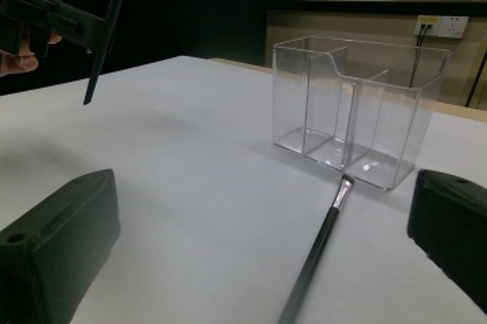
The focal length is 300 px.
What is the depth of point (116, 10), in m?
0.22
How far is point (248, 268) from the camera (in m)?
0.18
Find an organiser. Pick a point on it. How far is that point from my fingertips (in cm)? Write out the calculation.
Where the fingertips would meet: pixel (258, 176), depth ≈ 11.2 cm
Organiser: pixel (357, 88), depth ≈ 22.0 cm
Ahead = object depth − fingertip depth = 22.0 − 11.2 = 10.8 cm
Right of the fingertips ≈ 8.2 cm
Down from the fingertips ≈ -6.0 cm
Straight-line distance = √(ahead² + right² + down²) = √(10.8² + 8.2² + (-6.0)²) = 14.8 cm
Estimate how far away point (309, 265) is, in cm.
17.5
